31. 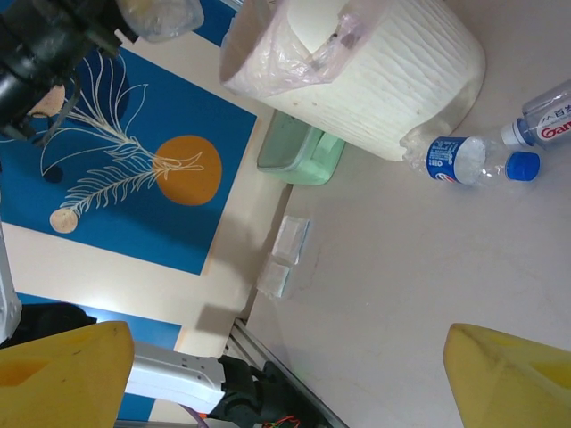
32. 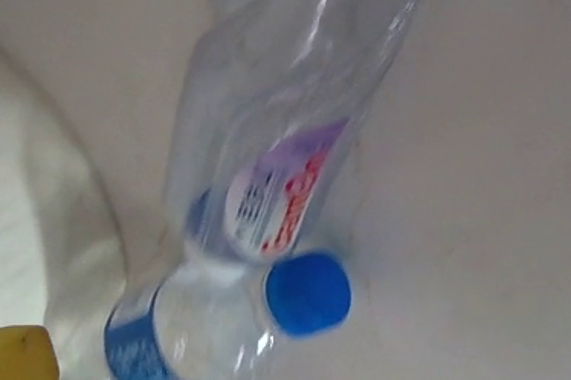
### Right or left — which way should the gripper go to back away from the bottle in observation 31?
left

